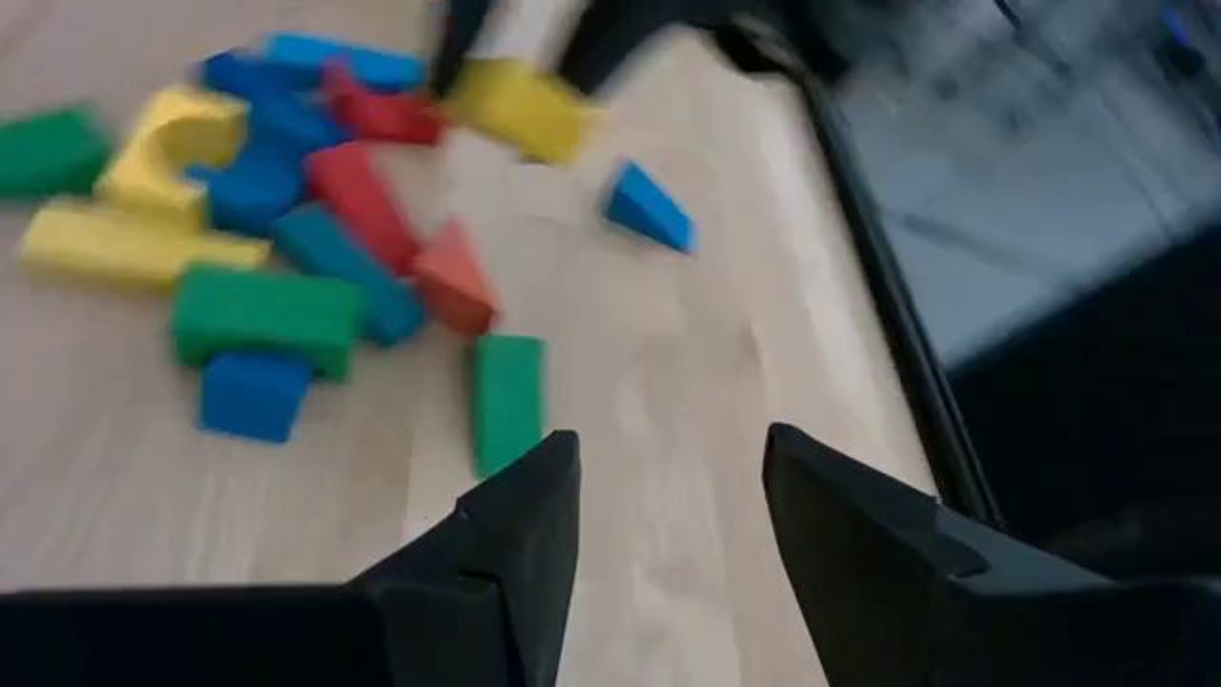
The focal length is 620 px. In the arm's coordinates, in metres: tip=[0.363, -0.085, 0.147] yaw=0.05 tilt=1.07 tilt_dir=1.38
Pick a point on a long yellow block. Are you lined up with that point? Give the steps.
Long yellow block: pixel (510, 102)
Where the gripper would land if lowered vertically: (472, 637)
Offset right in the picture ≈ -0.040 m, ignoring height (the point only appears right of the landing spot because of the viewpoint)
Offset up in the picture ≈ 0.083 m
Picture right, in the arm's axes = (cos(yaw), sin(yaw)) = (cos(0.05), sin(0.05)) = (0.999, 0.050)
Picture up, in the arm's axes = (-sin(yaw), cos(yaw)) = (-0.050, 0.999)
Move = offset right * picture right + offset up * picture up = -0.040 * (0.999, 0.050) + 0.083 * (-0.050, 0.999) = (-0.044, 0.081) m
Goal = tip + move = (0.363, -0.085) + (-0.044, 0.081) = (0.319, -0.004) m
Length of the move = sqrt((-0.044)^2 + 0.081^2) = 0.092 m
Lined up (within 0.02 m)? 0.092 >= 0.02, so no
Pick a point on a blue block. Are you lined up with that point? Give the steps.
Blue block: pixel (256, 382)
Where the gripper would land if lowered vertically: (472, 637)
Offset right in the picture ≈ -0.092 m
Offset up in the picture ≈ 0.068 m
Picture right, in the arm's axes = (cos(yaw), sin(yaw)) = (cos(0.05), sin(0.05)) = (0.999, 0.050)
Picture up, in the arm's axes = (-sin(yaw), cos(yaw)) = (-0.050, 0.999)
Move = offset right * picture right + offset up * picture up = -0.092 * (0.999, 0.050) + 0.068 * (-0.050, 0.999) = (-0.095, 0.063) m
Goal = tip + move = (0.363, -0.085) + (-0.095, 0.063) = (0.268, -0.022) m
Length of the move = sqrt((-0.095)^2 + 0.063^2) = 0.114 m
Lined up (within 0.02 m)? 0.114 >= 0.02, so no
